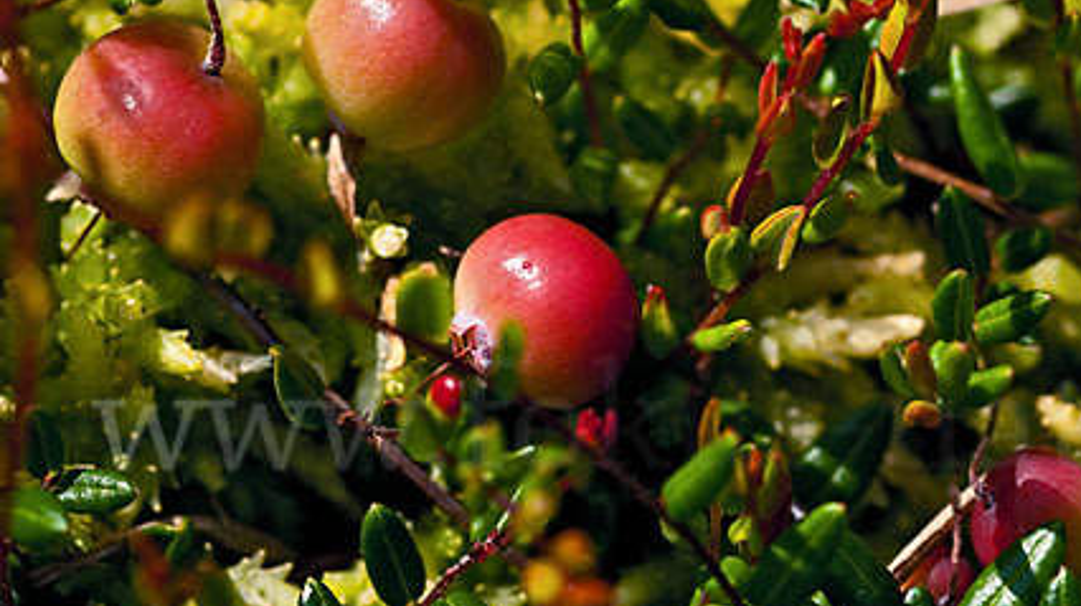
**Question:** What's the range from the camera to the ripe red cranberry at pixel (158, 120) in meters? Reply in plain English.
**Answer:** Depth: 0.136 m.

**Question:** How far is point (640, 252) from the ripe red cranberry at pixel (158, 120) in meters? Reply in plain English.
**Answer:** Best guess: 0.033 m.

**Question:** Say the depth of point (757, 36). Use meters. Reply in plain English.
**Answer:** The depth is 0.156 m.

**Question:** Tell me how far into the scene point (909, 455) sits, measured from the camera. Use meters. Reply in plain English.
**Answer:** Point (909, 455) sits about 0.155 m away.

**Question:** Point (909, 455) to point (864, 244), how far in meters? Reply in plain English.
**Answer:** Close to 0.016 m.

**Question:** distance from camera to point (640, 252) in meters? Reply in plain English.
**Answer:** It's about 0.154 m away.

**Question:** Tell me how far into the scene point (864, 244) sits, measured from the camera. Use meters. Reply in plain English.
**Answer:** Roughly 0.163 m from the viewpoint.

